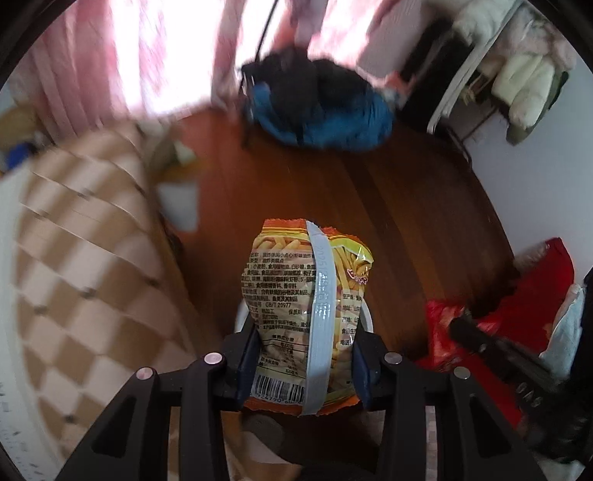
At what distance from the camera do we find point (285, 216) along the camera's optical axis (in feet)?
2.538

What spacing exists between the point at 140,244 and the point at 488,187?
185.9 centimetres

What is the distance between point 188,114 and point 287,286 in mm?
1049

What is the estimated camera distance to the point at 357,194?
905 mm

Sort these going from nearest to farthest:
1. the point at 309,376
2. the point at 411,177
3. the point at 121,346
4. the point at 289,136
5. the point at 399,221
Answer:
the point at 309,376 → the point at 121,346 → the point at 289,136 → the point at 399,221 → the point at 411,177

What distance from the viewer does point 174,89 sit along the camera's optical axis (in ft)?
2.208

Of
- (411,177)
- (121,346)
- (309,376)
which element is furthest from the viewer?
(411,177)

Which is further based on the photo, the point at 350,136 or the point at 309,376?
the point at 350,136

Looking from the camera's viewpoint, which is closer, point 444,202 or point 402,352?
point 402,352

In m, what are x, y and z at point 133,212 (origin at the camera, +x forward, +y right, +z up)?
(0.214, -0.180, 0.033)

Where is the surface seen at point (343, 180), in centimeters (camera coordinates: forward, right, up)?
(91.1, 18.6, 23.9)

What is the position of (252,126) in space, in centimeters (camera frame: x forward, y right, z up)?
(74.8, -15.6, 40.1)

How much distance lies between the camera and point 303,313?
0.084m

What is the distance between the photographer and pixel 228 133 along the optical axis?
846 mm

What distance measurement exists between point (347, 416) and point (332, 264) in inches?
28.71

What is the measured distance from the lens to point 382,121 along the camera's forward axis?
32.66 inches

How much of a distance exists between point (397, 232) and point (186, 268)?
0.778m

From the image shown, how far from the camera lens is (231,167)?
2.584 feet

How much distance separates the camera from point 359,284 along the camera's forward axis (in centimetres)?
9.3

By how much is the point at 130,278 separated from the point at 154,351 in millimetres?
73

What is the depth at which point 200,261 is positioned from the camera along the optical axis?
63.8 centimetres

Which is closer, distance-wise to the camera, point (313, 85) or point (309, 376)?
point (309, 376)

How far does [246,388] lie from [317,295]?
0.143ft
